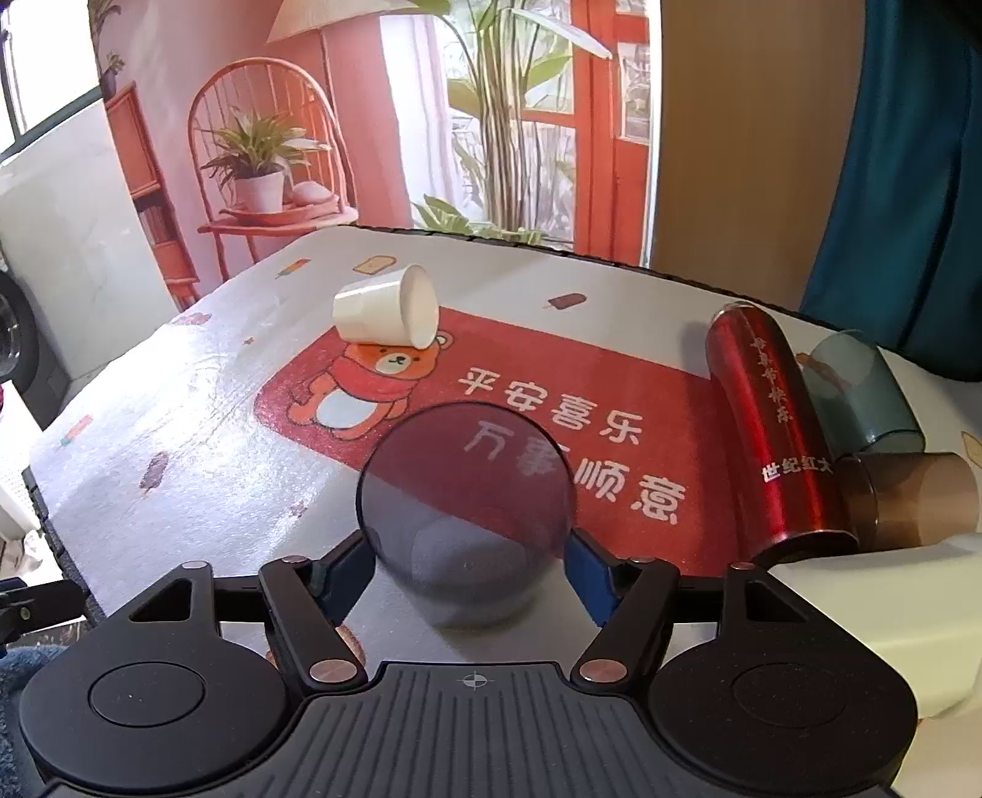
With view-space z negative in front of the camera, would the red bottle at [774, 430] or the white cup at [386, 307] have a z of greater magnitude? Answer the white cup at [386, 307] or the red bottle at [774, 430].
The white cup.
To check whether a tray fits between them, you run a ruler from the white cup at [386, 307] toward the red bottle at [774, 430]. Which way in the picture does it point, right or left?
Right.
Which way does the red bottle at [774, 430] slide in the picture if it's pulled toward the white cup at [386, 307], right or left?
Left.
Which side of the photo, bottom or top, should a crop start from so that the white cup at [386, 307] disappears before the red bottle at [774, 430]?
Top.
